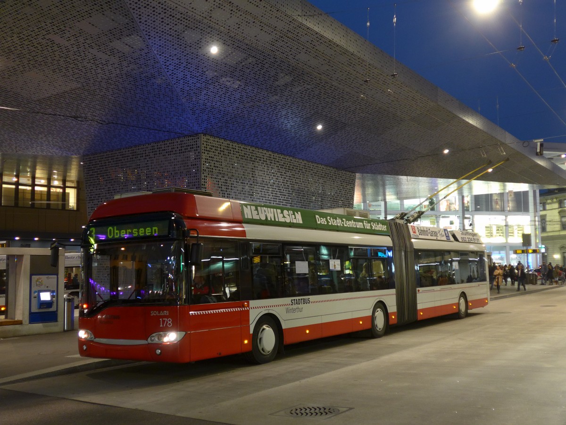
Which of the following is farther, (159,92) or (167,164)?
(167,164)

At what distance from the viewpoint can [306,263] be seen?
12.1 m

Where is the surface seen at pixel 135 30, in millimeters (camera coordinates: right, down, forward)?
(-2753, -3388, 10695)

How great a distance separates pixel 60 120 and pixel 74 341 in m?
5.84

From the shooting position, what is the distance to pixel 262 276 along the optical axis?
35.3 ft

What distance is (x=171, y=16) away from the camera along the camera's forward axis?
10586 mm

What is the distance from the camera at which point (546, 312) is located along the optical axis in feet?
65.2

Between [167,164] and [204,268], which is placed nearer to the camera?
[204,268]

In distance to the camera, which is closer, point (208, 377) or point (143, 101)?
point (208, 377)

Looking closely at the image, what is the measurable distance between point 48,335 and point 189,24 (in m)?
9.53

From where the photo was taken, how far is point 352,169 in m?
23.3

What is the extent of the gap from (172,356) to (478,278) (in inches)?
588

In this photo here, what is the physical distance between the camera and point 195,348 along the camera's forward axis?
9.02 metres

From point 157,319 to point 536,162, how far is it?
71.9 feet

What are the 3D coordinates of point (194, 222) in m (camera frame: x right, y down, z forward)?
(-1.45, 0.16, 9.36)

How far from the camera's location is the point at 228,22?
11.2 metres

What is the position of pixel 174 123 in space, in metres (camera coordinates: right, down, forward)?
(-2.87, -2.34, 15.18)

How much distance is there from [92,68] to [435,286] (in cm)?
1153

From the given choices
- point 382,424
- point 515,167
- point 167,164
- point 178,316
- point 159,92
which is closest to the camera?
point 382,424

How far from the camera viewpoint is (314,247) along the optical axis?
1241 centimetres

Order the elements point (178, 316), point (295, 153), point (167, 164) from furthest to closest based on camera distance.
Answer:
1. point (295, 153)
2. point (167, 164)
3. point (178, 316)

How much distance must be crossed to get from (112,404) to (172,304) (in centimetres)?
182

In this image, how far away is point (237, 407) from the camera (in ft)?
23.3
